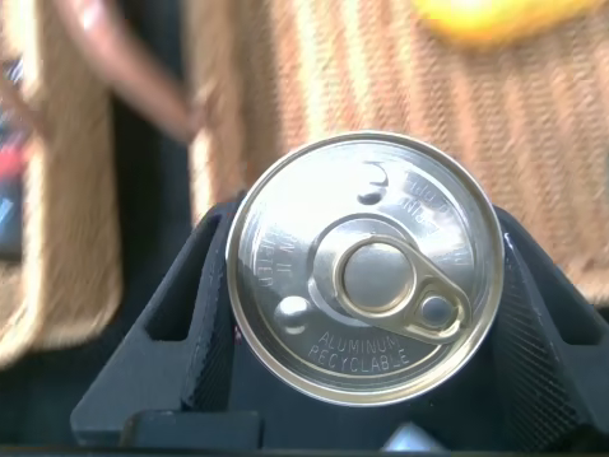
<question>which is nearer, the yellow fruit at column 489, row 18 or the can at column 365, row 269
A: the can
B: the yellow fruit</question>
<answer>A: the can</answer>
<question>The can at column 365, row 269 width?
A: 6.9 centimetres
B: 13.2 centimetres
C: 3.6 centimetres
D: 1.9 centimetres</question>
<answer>A: 6.9 centimetres</answer>
